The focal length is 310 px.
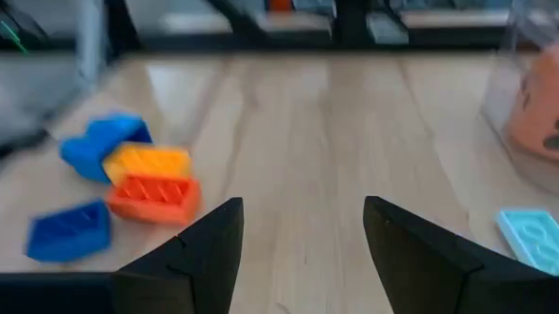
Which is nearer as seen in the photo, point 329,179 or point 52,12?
point 329,179

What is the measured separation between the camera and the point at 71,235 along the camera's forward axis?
0.209m

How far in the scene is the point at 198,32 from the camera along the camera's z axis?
0.515m

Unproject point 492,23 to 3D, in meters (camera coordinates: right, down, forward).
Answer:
(0.342, -0.215, 0.498)

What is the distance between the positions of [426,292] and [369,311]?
0.431 ft

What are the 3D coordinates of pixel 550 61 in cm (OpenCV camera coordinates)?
(21.1, -7.5, 24.3)

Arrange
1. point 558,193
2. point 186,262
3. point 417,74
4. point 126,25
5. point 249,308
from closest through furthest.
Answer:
point 186,262
point 249,308
point 558,193
point 417,74
point 126,25

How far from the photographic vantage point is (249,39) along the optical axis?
0.469 meters

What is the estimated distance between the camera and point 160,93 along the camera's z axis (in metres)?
0.400

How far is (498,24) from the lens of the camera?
49.2cm

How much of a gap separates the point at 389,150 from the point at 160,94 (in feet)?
0.952

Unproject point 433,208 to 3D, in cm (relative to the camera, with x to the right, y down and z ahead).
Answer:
(11.9, 4.0, 24.1)

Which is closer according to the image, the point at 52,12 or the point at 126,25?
the point at 126,25

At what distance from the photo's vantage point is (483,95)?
0.363 metres

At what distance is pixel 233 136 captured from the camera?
12.71 inches

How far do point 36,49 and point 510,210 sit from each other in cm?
68.9

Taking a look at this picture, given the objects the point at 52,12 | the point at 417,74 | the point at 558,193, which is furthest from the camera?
the point at 52,12

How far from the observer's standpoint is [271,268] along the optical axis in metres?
0.208

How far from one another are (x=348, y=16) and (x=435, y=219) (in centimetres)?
32.7

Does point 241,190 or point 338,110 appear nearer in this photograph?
point 241,190

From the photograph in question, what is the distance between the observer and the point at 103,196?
0.867 ft

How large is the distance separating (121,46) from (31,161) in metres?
0.257

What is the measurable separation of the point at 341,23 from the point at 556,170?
31.5 centimetres
